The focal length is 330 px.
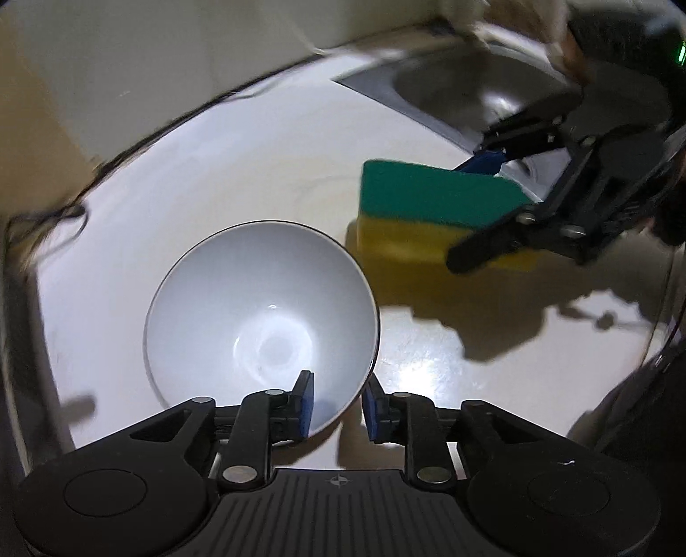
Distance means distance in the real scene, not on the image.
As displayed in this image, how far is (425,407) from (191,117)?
1.308 ft

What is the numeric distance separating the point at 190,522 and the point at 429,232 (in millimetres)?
159

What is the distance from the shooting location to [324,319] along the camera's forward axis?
168 millimetres

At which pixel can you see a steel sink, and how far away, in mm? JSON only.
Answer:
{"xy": [466, 85], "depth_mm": 497}

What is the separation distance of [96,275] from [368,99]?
334 millimetres

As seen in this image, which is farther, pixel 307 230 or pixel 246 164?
pixel 246 164

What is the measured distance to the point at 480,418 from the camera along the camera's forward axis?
8.2 centimetres

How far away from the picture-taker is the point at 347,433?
177mm

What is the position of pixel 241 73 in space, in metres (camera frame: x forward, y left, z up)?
(0.344, 0.125, 0.261)

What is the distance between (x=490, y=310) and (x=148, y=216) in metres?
0.296

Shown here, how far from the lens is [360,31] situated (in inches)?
15.89

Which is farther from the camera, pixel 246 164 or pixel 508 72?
pixel 508 72

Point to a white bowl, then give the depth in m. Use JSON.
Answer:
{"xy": [263, 310], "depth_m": 0.179}

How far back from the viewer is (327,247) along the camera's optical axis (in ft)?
0.543

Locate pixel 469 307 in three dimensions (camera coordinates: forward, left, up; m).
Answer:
(0.213, -0.086, -0.019)

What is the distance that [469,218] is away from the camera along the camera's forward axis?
0.165 meters

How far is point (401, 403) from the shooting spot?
0.344ft

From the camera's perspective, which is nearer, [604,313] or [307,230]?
[307,230]

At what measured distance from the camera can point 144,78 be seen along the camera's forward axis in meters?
0.261

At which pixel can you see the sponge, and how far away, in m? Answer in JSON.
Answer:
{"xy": [435, 213], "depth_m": 0.168}
